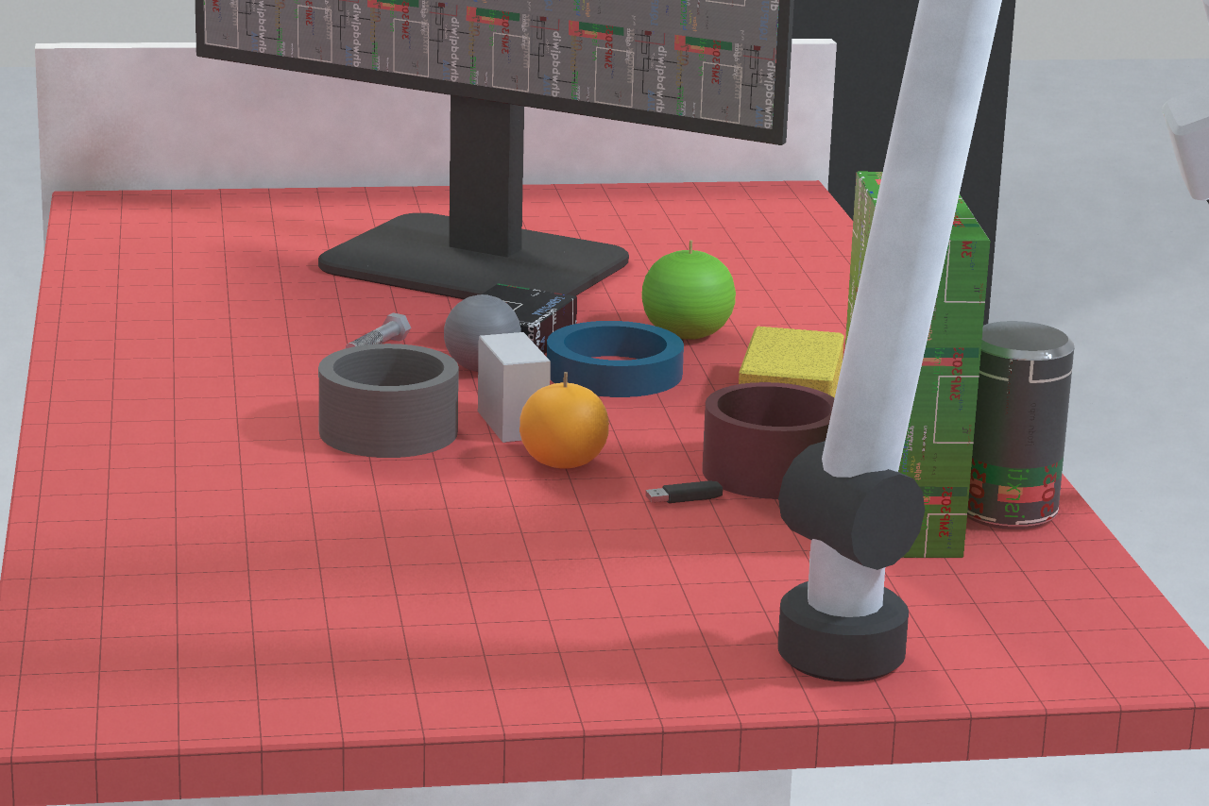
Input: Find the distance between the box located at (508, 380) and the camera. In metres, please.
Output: 1.81
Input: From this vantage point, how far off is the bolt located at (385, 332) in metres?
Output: 2.00
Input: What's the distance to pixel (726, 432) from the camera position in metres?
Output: 1.75
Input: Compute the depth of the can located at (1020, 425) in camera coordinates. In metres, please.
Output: 1.68
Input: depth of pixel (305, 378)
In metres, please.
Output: 1.94
